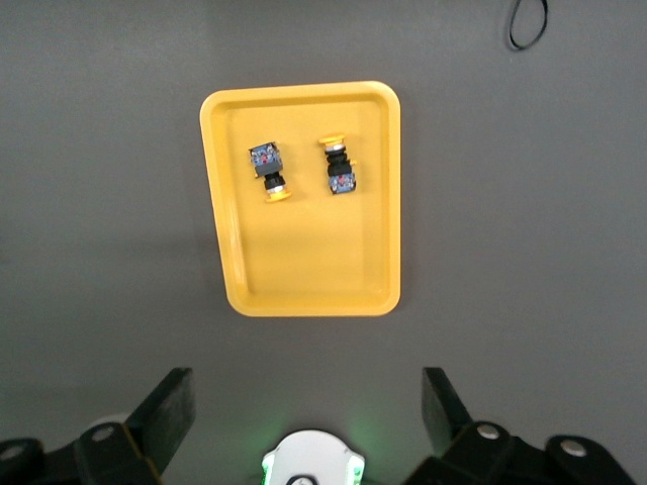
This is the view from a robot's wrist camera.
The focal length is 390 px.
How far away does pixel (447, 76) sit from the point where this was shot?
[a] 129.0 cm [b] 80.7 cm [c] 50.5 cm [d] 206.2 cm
c

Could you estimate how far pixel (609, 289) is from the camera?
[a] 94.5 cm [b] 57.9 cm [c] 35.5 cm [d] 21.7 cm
b

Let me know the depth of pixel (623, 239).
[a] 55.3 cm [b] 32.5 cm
a

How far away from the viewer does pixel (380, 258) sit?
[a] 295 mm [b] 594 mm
b

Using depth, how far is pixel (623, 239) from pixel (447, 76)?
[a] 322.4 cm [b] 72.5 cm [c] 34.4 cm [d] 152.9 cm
c

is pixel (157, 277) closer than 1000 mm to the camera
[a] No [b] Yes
b

